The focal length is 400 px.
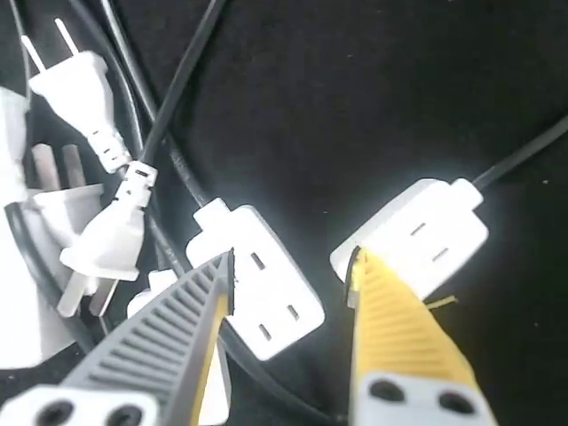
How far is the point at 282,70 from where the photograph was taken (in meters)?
0.154

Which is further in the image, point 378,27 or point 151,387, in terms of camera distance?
point 378,27

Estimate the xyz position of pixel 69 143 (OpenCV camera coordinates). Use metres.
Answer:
(-0.078, -0.025, 0.155)

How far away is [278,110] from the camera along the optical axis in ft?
0.508

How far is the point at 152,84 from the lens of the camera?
0.503 ft

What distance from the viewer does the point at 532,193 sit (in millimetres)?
157

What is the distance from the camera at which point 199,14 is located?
0.153 meters

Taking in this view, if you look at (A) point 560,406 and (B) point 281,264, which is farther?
(A) point 560,406

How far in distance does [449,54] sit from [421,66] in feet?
0.038

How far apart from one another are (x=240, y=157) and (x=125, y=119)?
0.149 ft

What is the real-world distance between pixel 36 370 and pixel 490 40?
0.220 m

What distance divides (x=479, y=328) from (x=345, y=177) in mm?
81

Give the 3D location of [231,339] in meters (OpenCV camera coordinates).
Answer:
(-0.015, 0.047, 0.144)

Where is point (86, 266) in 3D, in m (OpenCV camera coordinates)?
(-0.064, 0.020, 0.138)

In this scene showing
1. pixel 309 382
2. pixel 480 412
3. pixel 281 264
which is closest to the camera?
pixel 480 412

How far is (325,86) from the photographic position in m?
0.154

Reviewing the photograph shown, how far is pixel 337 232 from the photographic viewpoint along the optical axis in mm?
158

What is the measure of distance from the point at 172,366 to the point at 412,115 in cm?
12.3

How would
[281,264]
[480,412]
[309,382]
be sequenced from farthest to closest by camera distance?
[309,382] > [281,264] > [480,412]

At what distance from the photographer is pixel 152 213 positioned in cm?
14.6

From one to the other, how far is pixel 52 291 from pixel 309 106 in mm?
111

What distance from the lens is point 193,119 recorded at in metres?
0.155

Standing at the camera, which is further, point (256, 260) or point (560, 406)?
point (560, 406)
